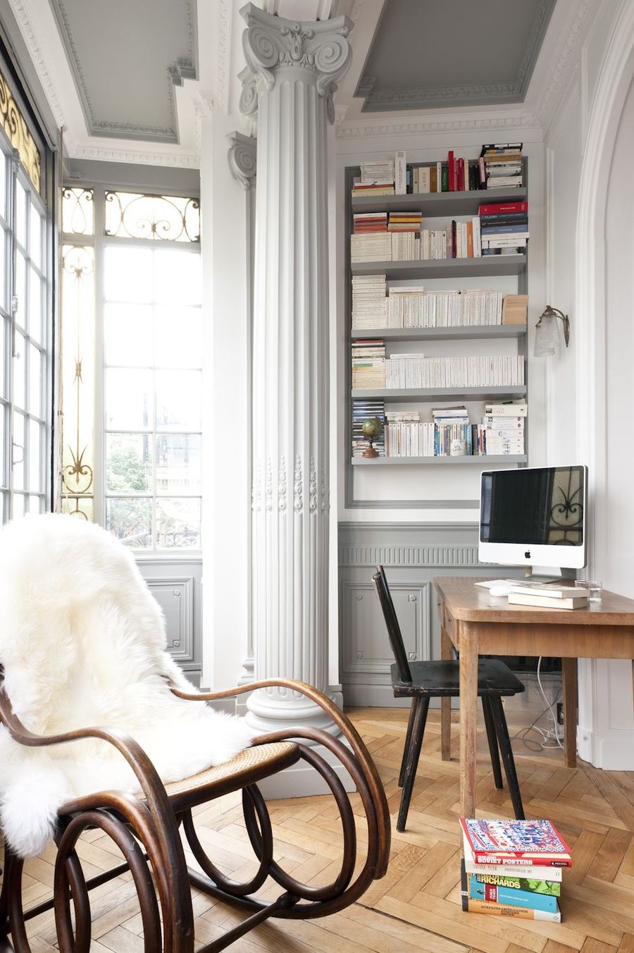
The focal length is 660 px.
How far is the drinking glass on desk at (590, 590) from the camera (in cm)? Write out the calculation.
Edge pixels: (576, 585), (602, 585)
Actual size ≈ 8.9 cm
Size in pixels = 602 - 576 = 26 px
Depth = focal length · actual size / size in pixels = 660 · 8.9 / 26 = 225.9 cm
